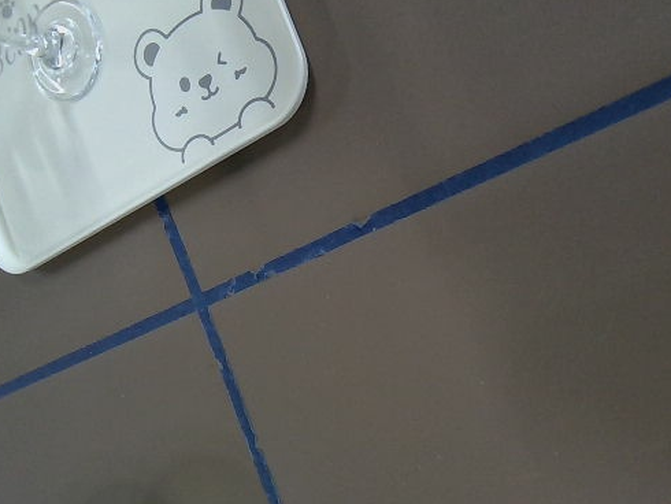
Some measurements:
Checking: how far is the spot at x=353, y=228 from the spot at x=392, y=163? [centimetres] Answer: Just about 4.4 cm.
60 cm — is the spot at x=353, y=228 closer than that to the camera? Answer: Yes.
Measure how far the spot at x=184, y=4 and the spot at x=323, y=503 are from each other. [centimetres] Answer: ~32.9 cm
Does the spot at x=559, y=29 or the spot at x=58, y=222 sit farther from the camera? Answer: I think the spot at x=58, y=222.
Can you estimate how far the spot at x=58, y=222 is from the spot at x=559, y=29? [centimetres] Answer: They're about 36.6 cm apart.
Hey, which is nearer the camera, the spot at x=180, y=62 or the spot at x=392, y=163? Answer: The spot at x=392, y=163, it seems.
At what distance from the camera does the spot at x=184, y=4 appear? [centimetres] Answer: Somewhere near 40.7 cm.
i need the depth for the spot at x=323, y=503
[centimetres] Answer: 39.8 cm, roughly.
